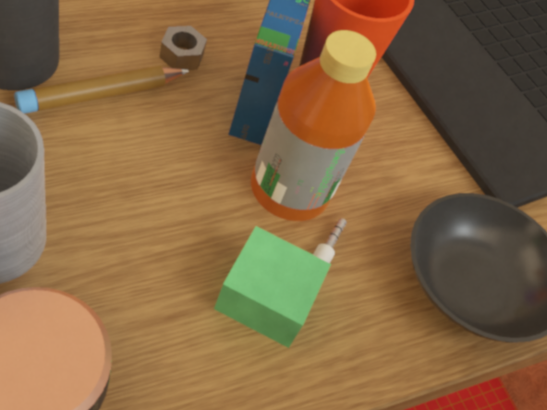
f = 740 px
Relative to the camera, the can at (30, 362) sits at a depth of 38.7 centimetres.
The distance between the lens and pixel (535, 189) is 58.0 centimetres.
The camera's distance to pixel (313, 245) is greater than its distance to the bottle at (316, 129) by 7.0 centimetres.
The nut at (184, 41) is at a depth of 59.0 centimetres.
